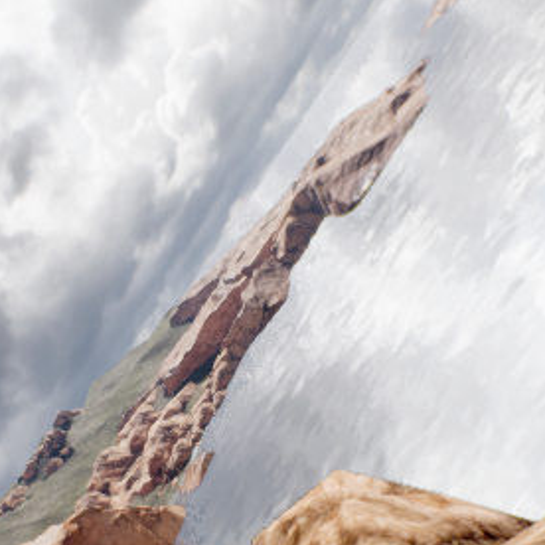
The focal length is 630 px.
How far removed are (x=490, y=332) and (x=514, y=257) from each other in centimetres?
1041

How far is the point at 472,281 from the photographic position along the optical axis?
76778 mm

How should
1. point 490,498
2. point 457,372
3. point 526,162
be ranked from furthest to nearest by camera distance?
point 526,162, point 457,372, point 490,498

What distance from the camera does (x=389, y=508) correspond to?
13.2 ft

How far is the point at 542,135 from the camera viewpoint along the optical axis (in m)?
88.2

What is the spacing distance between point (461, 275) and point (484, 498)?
36.2 meters

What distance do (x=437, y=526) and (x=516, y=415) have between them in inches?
2111

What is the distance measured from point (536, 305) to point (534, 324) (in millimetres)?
2691

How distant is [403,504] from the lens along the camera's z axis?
4.12 metres

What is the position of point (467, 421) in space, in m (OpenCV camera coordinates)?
(17.18, 13.99, 58.20)

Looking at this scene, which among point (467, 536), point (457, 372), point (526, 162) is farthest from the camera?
point (526, 162)

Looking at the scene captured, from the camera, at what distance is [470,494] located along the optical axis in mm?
50549

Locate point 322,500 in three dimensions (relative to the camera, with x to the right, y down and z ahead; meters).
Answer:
(0.41, 1.88, 4.98)

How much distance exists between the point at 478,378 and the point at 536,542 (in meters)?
62.4

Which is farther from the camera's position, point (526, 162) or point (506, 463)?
point (526, 162)

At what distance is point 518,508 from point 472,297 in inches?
1265

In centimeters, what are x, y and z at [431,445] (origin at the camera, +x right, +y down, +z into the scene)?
(1481, 1688, 6038)

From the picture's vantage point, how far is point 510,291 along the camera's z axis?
6793 centimetres

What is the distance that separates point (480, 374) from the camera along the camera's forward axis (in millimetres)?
61748

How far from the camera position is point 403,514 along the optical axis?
3926 mm

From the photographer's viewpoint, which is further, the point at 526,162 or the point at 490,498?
the point at 526,162

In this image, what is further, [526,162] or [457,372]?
[526,162]

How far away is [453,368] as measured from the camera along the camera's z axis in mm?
66992
